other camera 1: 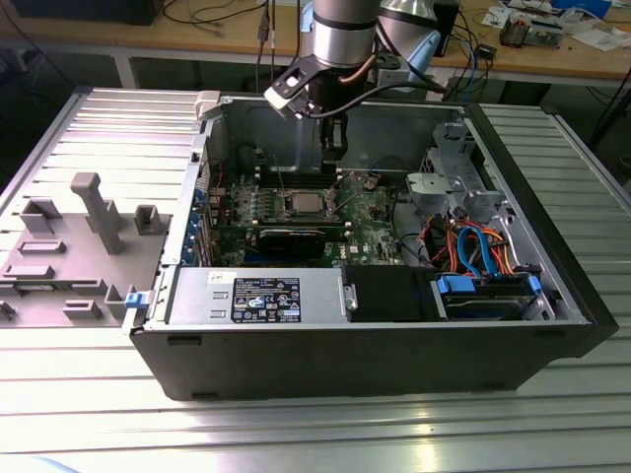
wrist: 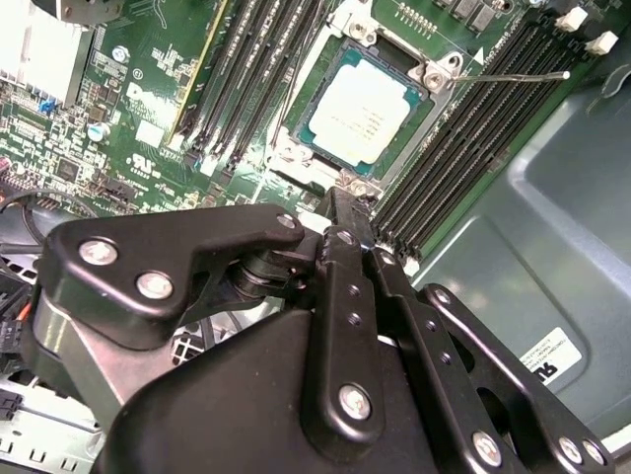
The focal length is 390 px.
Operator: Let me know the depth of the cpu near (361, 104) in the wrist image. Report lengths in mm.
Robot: 201
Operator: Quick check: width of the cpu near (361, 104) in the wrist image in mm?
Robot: 44
